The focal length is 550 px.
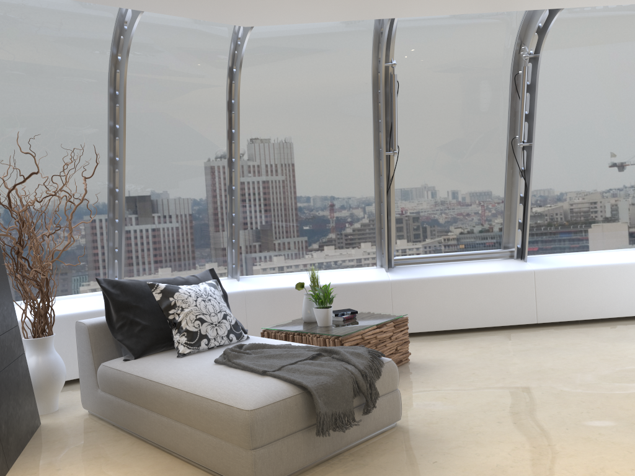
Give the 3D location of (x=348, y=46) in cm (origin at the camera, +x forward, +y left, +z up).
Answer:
(547, -31, 191)

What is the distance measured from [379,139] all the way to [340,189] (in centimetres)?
69

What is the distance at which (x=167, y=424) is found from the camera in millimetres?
3124

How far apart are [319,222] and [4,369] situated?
3.61 meters

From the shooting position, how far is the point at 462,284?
230 inches

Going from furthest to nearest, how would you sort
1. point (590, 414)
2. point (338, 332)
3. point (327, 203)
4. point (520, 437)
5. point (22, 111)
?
1. point (327, 203)
2. point (22, 111)
3. point (338, 332)
4. point (590, 414)
5. point (520, 437)

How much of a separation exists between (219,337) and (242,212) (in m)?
2.43

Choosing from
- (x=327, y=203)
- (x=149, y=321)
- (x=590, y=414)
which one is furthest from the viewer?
(x=327, y=203)

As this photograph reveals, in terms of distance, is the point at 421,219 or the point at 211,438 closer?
the point at 211,438

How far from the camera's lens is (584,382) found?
13.0 feet

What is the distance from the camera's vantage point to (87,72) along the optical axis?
485cm

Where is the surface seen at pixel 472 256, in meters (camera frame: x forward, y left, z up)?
(6.16, -1.74, -0.20)

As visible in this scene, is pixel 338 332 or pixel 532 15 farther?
pixel 532 15

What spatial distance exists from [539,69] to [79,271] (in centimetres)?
491

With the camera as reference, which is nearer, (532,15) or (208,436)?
(208,436)

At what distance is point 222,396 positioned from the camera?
2.80 meters

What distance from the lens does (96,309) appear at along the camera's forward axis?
498 centimetres

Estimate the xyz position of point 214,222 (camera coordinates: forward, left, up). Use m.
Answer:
(5.96, 1.12, 0.16)

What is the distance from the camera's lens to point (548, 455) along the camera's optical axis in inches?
111

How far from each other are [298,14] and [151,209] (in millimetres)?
2458

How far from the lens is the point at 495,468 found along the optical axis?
272 cm

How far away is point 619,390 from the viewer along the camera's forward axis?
12.3ft

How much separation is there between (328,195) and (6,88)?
3.18 meters
